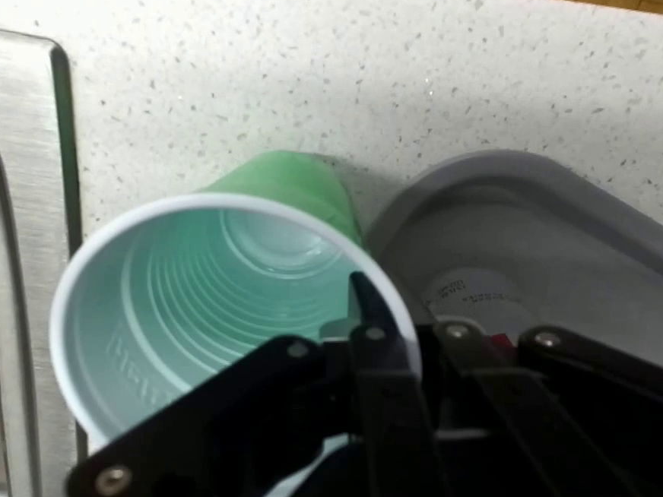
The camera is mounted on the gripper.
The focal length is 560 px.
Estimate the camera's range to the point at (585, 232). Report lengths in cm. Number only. 27.5
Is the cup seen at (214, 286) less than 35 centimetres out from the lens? Yes
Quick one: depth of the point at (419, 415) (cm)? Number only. 9.4
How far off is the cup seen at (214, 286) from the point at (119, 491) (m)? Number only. 0.139
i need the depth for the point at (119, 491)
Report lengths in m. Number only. 0.081
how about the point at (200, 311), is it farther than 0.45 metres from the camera No
